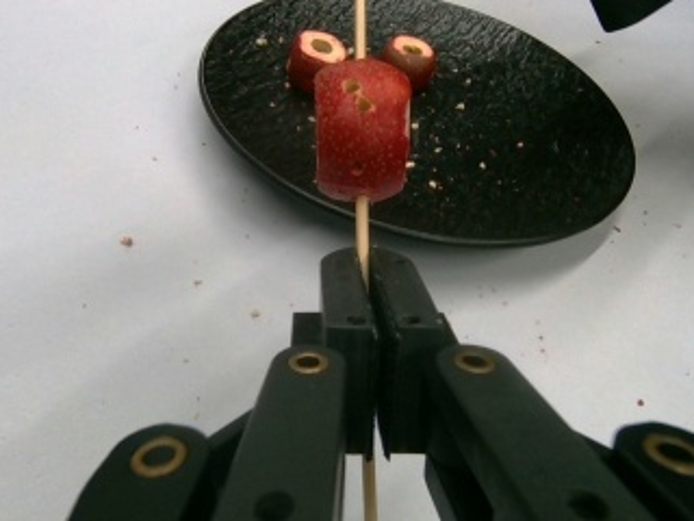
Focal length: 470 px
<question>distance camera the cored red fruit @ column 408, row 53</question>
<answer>24.8 centimeters</answer>
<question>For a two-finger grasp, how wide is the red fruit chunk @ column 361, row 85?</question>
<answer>1.7 centimeters</answer>
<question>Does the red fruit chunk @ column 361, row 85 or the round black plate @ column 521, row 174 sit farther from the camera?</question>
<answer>the round black plate</answer>
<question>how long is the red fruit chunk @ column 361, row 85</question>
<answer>2.5 centimeters</answer>
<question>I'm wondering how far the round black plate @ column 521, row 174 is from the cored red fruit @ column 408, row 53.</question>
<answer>9.1 centimeters</answer>
